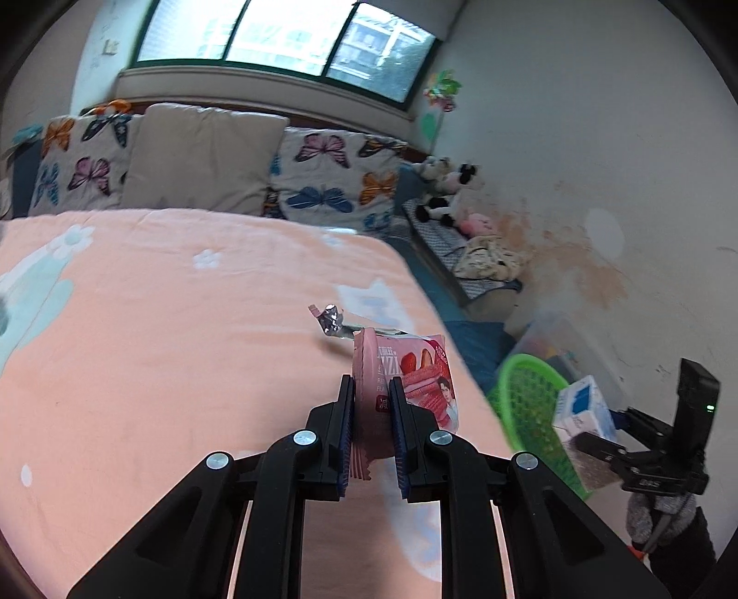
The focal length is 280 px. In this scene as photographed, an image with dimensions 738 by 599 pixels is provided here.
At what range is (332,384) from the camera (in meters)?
0.273

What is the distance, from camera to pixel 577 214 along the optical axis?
0.819m

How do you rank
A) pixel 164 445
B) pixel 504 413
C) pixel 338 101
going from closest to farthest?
pixel 164 445 < pixel 504 413 < pixel 338 101

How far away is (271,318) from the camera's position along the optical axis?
305 mm

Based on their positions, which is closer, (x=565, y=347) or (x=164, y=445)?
(x=164, y=445)

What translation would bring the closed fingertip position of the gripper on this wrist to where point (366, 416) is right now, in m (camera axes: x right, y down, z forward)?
(0.000, 0.006, -0.022)

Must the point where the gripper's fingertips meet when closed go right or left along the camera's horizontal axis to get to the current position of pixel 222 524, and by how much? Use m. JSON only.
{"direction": "left", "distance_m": 0.034}

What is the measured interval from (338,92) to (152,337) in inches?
73.15

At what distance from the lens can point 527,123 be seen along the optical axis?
3.071 feet

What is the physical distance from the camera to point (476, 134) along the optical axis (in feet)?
3.977

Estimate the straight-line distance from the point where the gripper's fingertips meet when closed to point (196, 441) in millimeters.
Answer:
156

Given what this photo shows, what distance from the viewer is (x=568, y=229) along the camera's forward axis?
34.03 inches

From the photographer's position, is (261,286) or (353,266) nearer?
(261,286)

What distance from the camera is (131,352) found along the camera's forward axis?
19.9 cm

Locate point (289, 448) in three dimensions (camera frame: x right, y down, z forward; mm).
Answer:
(-21, 37, 69)

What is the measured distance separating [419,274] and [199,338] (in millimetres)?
1038

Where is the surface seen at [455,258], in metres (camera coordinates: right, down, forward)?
(0.359, -0.225, 1.111)

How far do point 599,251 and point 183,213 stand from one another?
47.41 inches

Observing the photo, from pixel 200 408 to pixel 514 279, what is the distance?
1130mm

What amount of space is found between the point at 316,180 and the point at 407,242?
591 mm

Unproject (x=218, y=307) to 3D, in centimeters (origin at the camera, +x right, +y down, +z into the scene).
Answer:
(-16.6, -0.7, 28.6)

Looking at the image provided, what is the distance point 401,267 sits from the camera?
499 millimetres

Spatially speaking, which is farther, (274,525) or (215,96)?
(215,96)

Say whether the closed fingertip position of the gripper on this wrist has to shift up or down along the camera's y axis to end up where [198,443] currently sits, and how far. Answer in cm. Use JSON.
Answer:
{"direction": "down", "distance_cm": 6.7}

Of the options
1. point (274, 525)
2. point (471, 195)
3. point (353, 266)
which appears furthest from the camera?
point (471, 195)

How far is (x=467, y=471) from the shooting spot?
0.061 m

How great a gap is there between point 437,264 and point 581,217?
2.167ft
